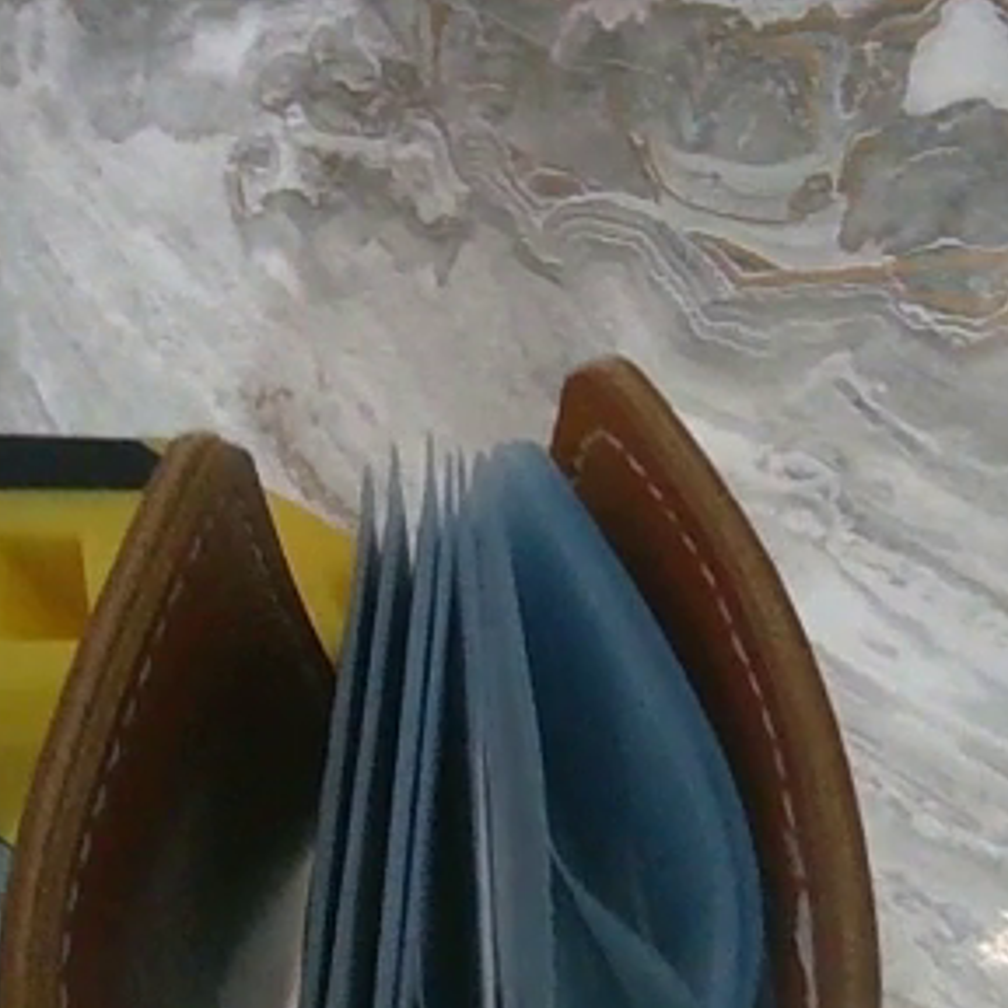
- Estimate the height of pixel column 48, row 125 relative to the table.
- 0 mm
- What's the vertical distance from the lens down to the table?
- 194 mm
